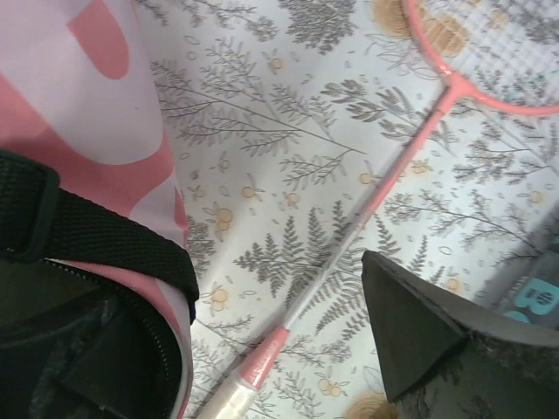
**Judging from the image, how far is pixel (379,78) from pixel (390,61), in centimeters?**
1.5 cm

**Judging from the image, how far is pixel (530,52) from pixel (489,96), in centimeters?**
5.4 cm

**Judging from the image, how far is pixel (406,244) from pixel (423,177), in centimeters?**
5.3 cm

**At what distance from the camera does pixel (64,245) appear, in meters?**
0.084 m

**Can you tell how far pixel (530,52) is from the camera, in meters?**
0.291 m

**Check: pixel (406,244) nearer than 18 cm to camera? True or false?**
false

